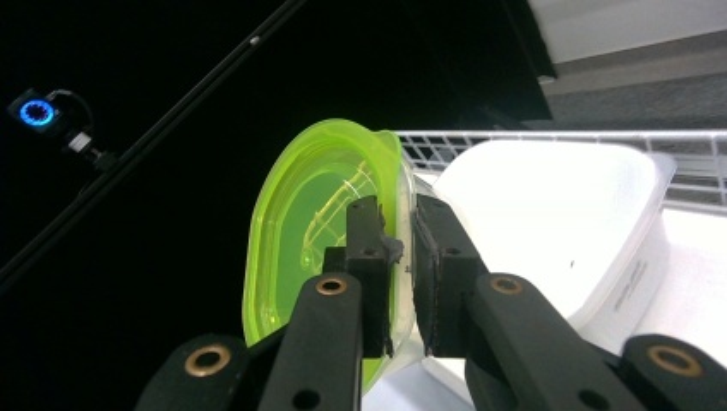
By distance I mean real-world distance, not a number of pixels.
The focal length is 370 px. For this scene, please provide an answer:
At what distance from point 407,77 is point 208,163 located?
716 millimetres

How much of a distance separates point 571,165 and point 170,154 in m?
1.068

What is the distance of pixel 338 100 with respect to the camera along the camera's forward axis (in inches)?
48.93

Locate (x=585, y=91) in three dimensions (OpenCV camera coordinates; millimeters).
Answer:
(983, -502, 1634)

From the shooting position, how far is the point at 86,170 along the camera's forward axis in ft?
3.134

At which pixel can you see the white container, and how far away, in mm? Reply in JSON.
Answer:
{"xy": [549, 223], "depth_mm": 176}

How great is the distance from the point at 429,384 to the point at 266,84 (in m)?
0.964

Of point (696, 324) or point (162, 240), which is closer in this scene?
point (696, 324)

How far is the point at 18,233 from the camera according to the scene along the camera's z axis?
90.5 centimetres

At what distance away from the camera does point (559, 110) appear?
65.67 inches

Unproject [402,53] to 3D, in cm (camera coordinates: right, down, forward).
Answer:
(13.2, -50.8, 125.0)

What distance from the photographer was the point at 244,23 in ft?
3.501

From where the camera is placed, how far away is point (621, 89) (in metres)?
1.510

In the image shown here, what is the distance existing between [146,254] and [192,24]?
2.133 ft

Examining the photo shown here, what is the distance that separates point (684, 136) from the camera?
17.7cm

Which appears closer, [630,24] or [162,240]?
[162,240]

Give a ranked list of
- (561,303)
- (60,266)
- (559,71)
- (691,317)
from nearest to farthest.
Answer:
(561,303), (691,317), (60,266), (559,71)

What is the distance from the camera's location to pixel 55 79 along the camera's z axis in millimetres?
889
